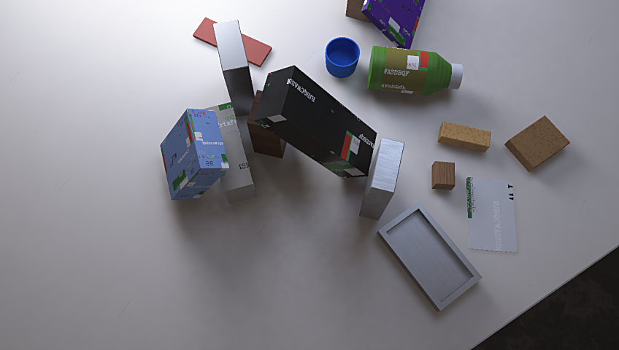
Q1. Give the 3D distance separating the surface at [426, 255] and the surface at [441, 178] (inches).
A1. 3.5

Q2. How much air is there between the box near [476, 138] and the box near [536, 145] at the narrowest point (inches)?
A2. 0.9

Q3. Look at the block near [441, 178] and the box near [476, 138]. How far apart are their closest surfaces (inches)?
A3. 1.1

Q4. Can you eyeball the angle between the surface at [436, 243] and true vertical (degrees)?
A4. 89

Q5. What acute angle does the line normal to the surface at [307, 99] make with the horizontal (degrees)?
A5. 42

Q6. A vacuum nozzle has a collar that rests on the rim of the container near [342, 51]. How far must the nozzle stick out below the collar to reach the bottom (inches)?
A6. 0.9

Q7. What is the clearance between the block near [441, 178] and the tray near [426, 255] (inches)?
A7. 1.1

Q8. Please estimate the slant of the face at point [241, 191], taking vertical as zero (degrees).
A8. 0

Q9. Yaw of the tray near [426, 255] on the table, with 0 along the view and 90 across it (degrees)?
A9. 37

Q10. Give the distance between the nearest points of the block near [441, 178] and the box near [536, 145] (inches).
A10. 2.9

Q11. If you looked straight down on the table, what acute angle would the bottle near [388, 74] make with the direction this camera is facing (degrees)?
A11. 85

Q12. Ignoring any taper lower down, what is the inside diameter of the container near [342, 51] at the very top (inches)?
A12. 1.6

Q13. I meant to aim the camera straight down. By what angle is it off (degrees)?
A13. 20

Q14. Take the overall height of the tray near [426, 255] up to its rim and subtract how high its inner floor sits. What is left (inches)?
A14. 0.3

